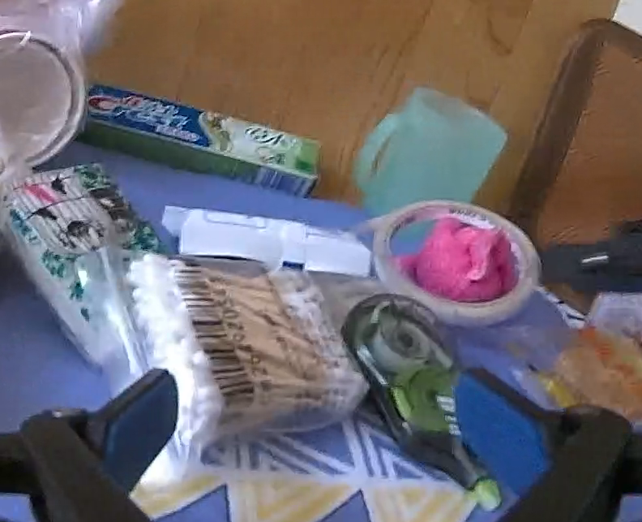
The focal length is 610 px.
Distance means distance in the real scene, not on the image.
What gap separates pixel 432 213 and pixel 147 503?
0.789 feet

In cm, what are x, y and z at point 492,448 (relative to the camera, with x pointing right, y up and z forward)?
(3.5, -3.9, 11.5)

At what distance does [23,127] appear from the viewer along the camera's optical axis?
1.051 feet

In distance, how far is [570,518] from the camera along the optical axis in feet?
0.21

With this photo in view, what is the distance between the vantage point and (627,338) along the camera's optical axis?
29.8 cm

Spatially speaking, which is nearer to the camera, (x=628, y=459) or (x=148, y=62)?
(x=628, y=459)

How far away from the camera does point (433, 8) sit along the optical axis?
469mm

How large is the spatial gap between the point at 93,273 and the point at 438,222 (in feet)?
0.68

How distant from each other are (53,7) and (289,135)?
204mm

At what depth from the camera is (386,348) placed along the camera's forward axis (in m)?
0.23

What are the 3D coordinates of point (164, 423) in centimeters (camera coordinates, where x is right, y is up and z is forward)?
(-3.3, -3.4, 11.8)

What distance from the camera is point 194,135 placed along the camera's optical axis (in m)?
0.42

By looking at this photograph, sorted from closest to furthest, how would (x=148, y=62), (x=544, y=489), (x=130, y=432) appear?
(x=544, y=489) → (x=130, y=432) → (x=148, y=62)

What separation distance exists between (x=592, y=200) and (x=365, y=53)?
0.848 ft

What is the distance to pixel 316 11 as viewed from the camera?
46.0 centimetres

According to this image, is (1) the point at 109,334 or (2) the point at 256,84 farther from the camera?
(2) the point at 256,84

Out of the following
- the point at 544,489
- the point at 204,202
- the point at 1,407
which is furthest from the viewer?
the point at 204,202

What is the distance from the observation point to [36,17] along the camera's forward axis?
0.31m

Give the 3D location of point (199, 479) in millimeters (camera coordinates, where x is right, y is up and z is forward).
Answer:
(-36, -66, 168)

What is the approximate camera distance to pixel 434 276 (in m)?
0.32

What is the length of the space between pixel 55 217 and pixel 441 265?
0.20 meters

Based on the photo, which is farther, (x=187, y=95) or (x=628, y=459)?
(x=187, y=95)
